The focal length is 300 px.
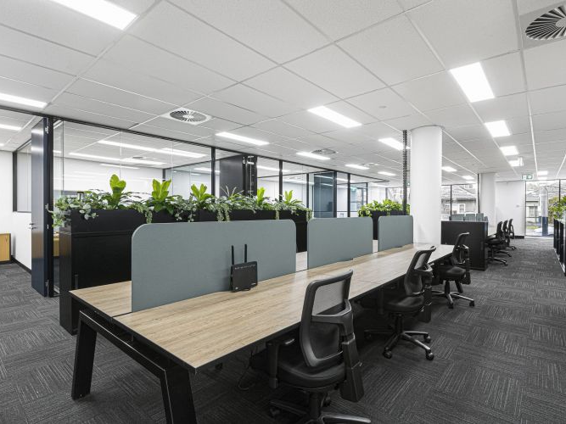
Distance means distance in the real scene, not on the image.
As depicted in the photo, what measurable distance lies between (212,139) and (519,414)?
16.8 feet

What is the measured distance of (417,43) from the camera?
2252 mm

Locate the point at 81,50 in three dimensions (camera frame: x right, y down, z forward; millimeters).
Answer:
(-1586, -1276, 2387)

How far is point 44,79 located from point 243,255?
2.77 metres

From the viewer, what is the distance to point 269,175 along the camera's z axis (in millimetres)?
9071

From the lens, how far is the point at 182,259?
1.53 meters

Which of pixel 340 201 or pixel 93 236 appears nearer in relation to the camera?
pixel 93 236

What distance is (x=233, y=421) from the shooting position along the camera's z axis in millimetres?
1531

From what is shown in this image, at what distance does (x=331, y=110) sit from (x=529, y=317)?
3128mm

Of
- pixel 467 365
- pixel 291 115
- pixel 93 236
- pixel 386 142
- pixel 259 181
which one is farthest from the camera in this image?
pixel 259 181

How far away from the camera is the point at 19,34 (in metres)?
2.17

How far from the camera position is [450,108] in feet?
11.9

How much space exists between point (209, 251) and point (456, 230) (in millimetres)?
5272

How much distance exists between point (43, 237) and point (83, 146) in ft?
7.79

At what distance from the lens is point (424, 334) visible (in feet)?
7.87

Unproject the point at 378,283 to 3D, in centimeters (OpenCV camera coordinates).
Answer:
(62, 46, 191)

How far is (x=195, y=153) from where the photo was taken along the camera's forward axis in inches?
253

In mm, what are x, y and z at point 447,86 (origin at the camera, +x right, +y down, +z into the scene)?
(1672, -1280, 3002)

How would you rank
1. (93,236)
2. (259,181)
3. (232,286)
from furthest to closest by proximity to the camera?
(259,181) → (93,236) → (232,286)

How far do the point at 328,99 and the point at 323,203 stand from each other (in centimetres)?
599

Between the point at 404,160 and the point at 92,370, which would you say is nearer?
the point at 92,370

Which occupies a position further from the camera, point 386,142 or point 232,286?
point 386,142

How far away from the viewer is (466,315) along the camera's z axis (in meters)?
3.04
